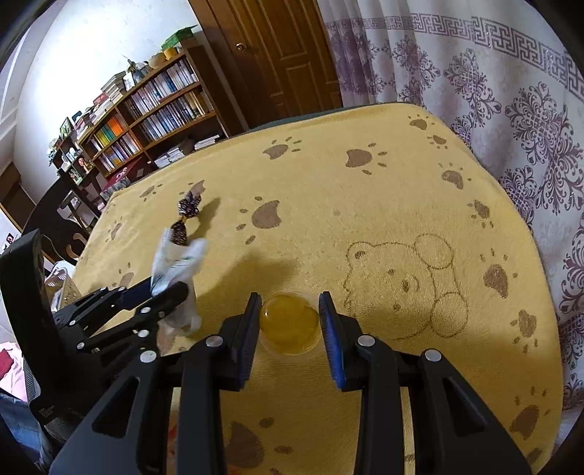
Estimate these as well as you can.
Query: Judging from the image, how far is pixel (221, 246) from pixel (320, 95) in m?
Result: 1.538 m
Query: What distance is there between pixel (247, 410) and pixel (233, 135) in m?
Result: 1.660 m
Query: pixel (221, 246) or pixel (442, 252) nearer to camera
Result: pixel (442, 252)
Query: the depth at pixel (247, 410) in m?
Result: 0.139 m
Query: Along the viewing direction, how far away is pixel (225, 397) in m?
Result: 0.150 m
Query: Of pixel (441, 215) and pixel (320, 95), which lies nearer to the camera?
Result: pixel (441, 215)
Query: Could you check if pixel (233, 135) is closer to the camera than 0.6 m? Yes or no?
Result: no
